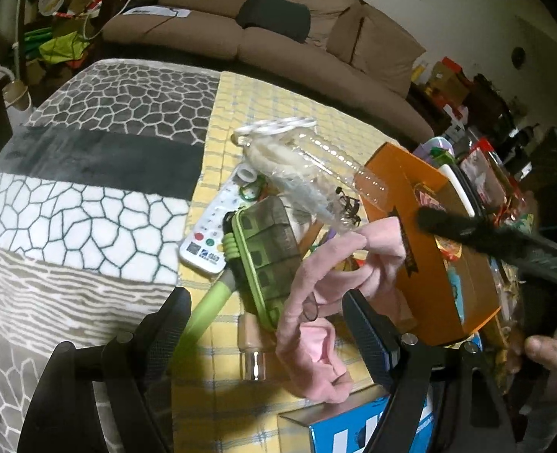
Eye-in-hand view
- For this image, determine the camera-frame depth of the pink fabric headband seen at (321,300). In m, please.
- 0.191 metres or so.
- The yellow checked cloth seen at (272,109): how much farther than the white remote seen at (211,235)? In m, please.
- About 0.208 metres.
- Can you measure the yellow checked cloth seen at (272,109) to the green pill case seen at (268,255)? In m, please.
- Straight line: 0.335 metres.
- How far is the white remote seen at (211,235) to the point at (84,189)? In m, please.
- My estimate is 0.156 metres.
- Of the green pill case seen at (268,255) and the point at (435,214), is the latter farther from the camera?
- No
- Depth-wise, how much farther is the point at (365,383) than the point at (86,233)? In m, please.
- Something like 0.035 metres.
